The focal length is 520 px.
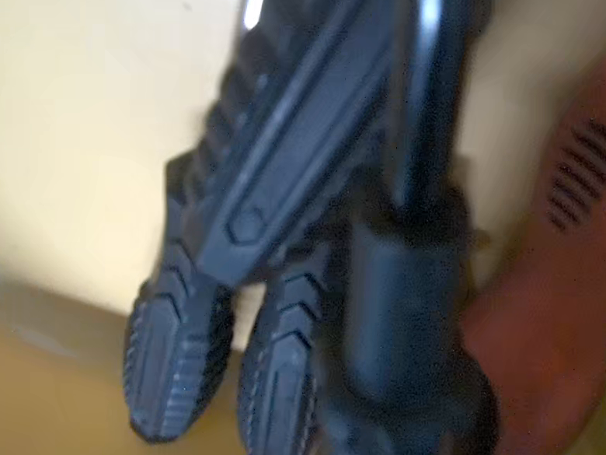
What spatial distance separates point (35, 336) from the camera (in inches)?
5.84

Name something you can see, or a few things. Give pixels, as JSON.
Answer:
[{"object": "orange screwdriver", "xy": [591, 276]}, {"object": "black pliers", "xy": [252, 229]}]

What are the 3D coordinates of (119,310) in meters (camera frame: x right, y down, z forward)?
(-0.049, 0.021, 0.147)

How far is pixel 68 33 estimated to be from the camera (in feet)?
0.370

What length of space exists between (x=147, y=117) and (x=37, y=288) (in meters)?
0.064

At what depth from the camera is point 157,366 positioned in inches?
4.61

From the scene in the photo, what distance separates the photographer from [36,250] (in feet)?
0.482

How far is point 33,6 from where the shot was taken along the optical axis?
4.45 inches

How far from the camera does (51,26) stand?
114 millimetres

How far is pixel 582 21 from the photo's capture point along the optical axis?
0.276ft

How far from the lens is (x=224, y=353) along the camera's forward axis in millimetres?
121

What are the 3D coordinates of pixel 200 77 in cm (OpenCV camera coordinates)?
(-2.0, -2.8, 10.7)
